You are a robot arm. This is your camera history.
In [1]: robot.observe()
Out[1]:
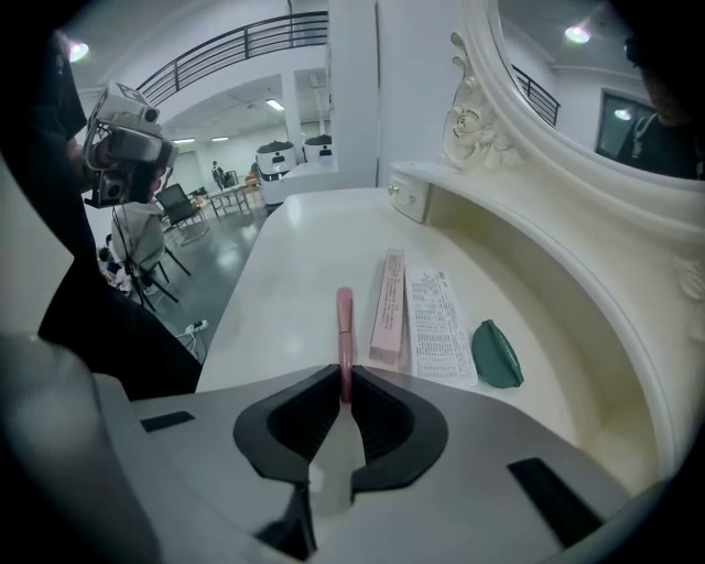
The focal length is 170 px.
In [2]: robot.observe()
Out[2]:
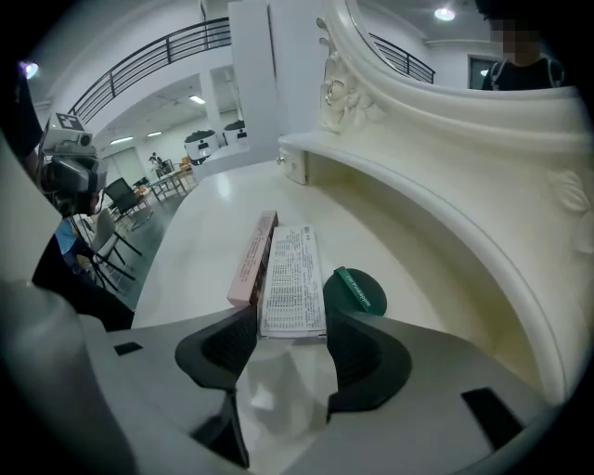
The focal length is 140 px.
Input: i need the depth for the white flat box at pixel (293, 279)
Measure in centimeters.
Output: 12.1 cm.
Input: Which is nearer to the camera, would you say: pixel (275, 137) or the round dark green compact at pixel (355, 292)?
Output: The round dark green compact at pixel (355, 292).
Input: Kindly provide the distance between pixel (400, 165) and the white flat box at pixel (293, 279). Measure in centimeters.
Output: 14.3 cm.
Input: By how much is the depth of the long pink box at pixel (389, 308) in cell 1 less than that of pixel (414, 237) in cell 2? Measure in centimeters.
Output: 2.7 cm.
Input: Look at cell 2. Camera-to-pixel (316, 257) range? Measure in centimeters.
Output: 13.7 cm.
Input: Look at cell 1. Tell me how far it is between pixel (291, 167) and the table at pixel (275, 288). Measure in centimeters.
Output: 239.9 cm.
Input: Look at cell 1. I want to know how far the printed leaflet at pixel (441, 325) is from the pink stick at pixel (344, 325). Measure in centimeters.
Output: 8.0 cm.
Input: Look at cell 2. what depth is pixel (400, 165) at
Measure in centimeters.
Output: 10.1 cm.
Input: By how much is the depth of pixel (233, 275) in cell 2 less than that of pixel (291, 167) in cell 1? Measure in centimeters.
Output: 173.7 cm.
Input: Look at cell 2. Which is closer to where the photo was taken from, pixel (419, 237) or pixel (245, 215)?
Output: Pixel (419, 237).
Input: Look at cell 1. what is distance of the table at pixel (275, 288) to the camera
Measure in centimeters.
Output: 18.1 cm.
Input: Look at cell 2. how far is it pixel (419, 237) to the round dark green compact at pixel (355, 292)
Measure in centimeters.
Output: 14.4 cm.
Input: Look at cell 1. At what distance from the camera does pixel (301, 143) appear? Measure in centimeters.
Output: 207.6 cm.
